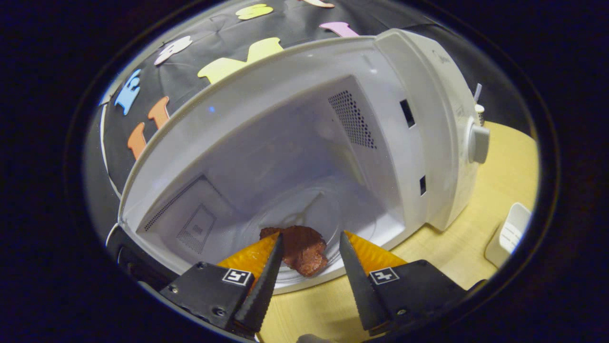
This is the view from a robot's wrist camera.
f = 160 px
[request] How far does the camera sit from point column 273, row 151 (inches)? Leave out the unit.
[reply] 14.5
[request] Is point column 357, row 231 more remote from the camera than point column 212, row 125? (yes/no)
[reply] Yes
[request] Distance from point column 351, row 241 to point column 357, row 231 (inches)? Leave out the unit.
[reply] 2.9
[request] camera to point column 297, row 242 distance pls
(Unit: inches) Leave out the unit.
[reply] 6.9
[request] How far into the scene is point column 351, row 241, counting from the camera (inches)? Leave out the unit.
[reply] 4.5
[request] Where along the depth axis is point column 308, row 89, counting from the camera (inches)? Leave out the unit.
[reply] 2.8
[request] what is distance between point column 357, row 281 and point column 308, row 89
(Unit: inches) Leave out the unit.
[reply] 5.2
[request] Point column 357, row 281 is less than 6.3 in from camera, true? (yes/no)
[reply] Yes
